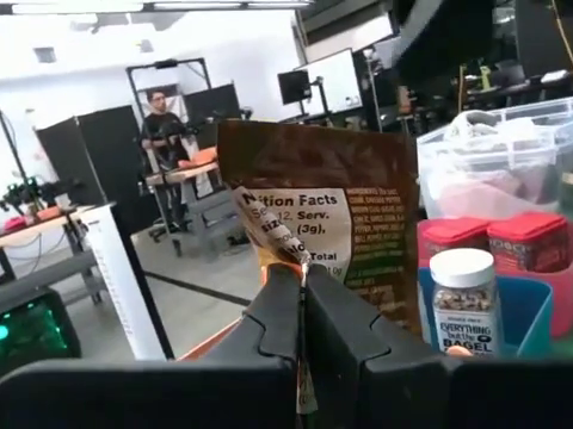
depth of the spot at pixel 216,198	377.5 cm
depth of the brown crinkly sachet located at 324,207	11.3 cm
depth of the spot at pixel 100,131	430.9 cm
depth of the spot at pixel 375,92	546.5 cm
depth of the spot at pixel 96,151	427.0 cm
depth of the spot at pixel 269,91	538.5 cm
